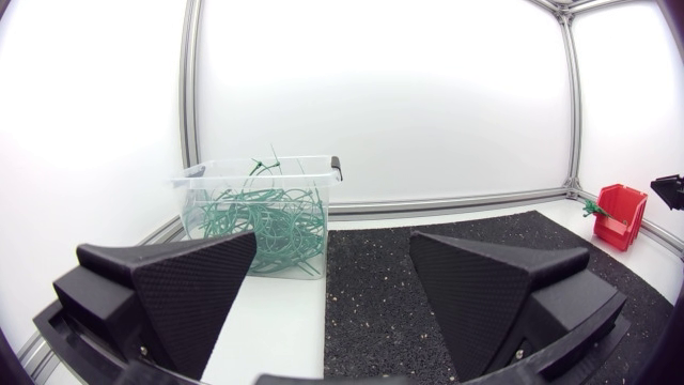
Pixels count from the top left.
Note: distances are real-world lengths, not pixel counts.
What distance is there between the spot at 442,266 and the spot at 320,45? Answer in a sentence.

I'd say 60.6 cm.

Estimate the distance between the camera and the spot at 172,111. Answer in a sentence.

The spot at 172,111 sits about 50.7 cm away.

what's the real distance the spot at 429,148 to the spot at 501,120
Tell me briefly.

About 27.2 cm.

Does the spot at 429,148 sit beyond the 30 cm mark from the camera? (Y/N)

Y

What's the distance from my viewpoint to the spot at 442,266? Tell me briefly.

About 7.6 cm.

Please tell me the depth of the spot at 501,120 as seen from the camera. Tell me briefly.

Maybe 59.3 cm.

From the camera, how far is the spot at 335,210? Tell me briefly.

About 60.5 cm.

